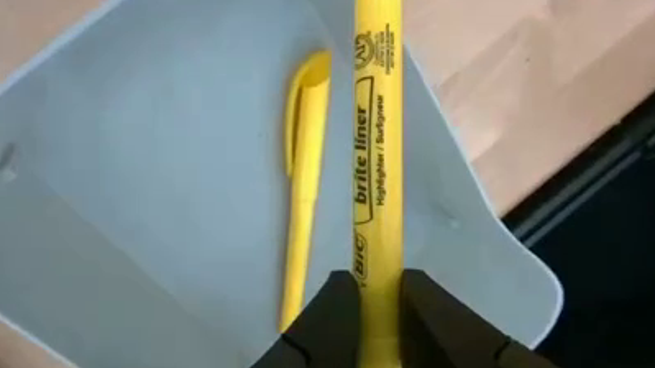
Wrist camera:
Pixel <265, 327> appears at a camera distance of 27 cm.
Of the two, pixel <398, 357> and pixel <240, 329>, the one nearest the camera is pixel <398, 357>.
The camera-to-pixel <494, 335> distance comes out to 7 cm.
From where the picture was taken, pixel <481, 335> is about 7 cm away.
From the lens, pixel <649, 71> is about 31 cm away.
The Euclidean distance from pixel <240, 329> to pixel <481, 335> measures 21 cm.
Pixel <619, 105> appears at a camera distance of 31 cm.
